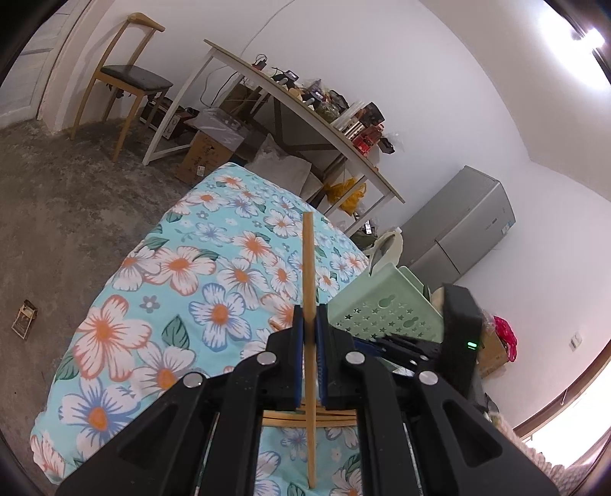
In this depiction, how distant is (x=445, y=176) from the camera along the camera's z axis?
208.4 cm

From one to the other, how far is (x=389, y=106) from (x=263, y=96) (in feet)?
3.823

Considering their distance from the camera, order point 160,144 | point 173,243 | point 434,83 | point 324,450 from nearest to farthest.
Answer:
1. point 324,450
2. point 173,243
3. point 160,144
4. point 434,83

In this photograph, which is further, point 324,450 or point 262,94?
point 262,94

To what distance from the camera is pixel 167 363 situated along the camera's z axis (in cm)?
14.1

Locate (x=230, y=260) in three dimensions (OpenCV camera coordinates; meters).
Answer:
(-0.085, 0.003, 0.257)

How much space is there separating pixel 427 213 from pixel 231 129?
197.1 centimetres

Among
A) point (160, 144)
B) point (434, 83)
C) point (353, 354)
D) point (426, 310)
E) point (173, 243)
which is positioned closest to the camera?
point (353, 354)

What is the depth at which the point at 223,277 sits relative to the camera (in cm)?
23.1

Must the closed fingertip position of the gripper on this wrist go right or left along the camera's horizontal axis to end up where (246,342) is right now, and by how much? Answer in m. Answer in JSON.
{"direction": "left", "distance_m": 0.056}

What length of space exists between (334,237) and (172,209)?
0.365 metres

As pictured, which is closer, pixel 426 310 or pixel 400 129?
pixel 426 310

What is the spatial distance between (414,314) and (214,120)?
1.191 m

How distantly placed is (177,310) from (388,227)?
249.3 centimetres

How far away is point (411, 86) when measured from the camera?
1649mm

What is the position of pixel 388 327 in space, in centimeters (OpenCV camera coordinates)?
(11.7, 10.0, 30.7)

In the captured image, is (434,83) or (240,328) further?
(434,83)

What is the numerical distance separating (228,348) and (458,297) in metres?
0.194

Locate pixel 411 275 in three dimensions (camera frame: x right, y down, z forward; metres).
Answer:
(0.162, 0.027, 0.334)

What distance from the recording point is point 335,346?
0.088 meters

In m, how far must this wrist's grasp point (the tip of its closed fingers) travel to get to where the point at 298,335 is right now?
0.036

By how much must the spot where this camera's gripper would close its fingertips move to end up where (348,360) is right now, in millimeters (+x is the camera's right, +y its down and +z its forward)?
(15, 1, -56)

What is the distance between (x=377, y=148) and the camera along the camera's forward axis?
202.2cm

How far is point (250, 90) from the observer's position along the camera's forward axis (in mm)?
1348

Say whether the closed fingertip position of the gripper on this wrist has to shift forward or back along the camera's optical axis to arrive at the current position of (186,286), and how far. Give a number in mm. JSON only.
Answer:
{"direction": "forward", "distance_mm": 68}

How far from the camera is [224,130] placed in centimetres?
100.9

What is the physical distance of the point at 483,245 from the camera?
181.0cm
